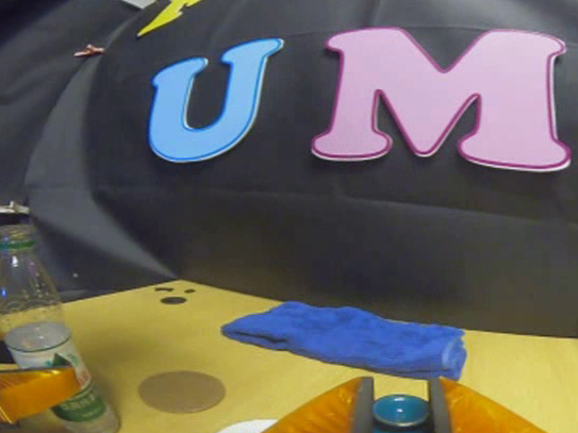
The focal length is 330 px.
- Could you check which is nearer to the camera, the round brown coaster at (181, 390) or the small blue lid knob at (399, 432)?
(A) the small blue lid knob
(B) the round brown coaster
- A
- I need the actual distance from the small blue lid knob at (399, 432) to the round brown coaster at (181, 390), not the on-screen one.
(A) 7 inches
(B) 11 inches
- B
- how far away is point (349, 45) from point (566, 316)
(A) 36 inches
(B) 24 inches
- B
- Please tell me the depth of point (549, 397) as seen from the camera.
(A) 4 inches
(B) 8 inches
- B
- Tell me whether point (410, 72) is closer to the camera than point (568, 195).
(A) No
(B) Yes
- A
